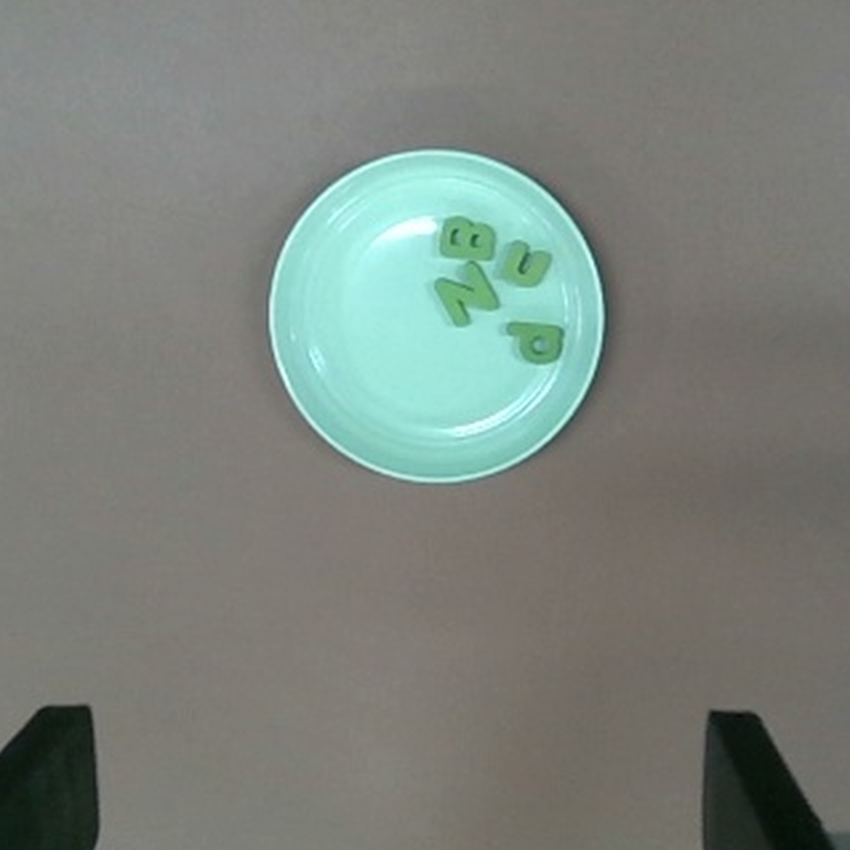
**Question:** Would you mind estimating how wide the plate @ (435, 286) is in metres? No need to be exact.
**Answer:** 0.20 m.

